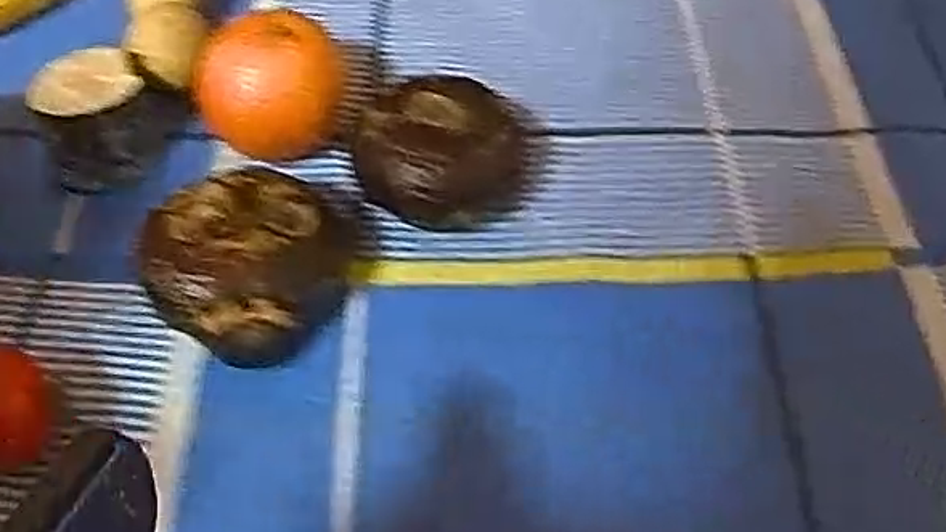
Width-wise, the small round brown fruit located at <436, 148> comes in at 4.2 centimeters.
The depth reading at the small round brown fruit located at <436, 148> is 22.9 centimeters.
